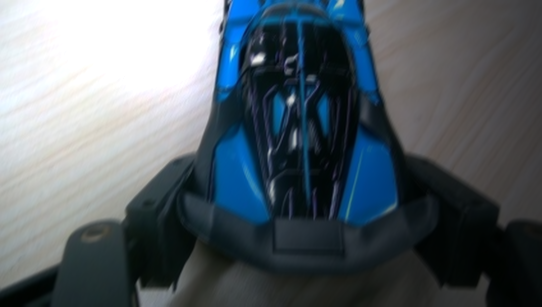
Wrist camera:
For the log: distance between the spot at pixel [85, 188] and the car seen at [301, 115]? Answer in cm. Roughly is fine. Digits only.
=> 9
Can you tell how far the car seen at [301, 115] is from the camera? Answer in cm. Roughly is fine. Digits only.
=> 8
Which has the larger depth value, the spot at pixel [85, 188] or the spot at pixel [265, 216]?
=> spot at pixel [85, 188]
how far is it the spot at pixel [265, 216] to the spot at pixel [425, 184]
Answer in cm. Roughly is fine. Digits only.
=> 4
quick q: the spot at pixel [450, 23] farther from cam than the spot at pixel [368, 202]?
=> Yes
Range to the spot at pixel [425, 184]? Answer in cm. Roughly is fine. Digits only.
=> 7
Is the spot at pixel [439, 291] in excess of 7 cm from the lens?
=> Yes
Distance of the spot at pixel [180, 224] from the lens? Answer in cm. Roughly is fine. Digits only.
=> 7
